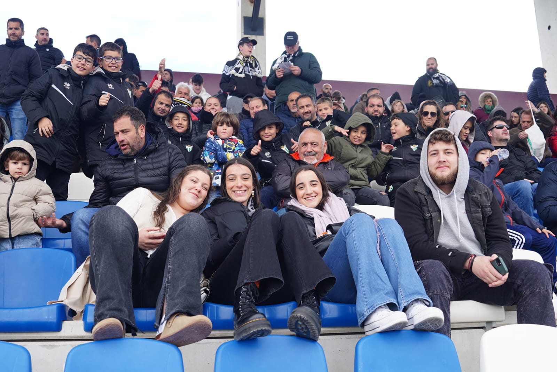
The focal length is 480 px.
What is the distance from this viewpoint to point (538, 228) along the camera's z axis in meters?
3.47

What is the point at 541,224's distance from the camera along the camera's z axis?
14.2 feet

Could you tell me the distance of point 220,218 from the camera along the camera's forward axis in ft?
8.04

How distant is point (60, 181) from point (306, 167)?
203 cm

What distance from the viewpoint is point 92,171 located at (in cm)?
384

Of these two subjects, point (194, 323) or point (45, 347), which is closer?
point (194, 323)

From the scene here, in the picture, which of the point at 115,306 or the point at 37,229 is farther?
the point at 37,229

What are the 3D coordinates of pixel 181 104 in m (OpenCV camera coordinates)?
(-0.96, -0.80, 4.72)

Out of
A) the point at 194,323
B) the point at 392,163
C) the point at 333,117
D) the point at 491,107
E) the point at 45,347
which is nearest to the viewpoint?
the point at 194,323

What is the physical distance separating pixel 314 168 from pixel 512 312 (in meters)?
1.33

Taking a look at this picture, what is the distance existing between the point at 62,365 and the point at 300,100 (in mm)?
3651

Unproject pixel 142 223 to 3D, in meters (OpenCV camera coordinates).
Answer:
(-0.67, 0.19, 2.37)

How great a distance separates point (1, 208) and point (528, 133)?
5.40 m

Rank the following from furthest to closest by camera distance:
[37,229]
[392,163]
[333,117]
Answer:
[333,117], [392,163], [37,229]

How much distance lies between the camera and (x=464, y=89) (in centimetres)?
988

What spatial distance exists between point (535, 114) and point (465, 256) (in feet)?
17.1

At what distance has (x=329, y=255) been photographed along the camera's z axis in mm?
2227

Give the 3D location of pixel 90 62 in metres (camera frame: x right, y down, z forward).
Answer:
(-1.54, -1.01, 3.93)

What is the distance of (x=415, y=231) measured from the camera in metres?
2.38

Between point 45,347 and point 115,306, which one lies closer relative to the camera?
point 115,306

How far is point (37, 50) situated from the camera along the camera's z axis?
5.96 metres

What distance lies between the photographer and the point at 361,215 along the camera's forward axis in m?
2.10

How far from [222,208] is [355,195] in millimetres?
1938
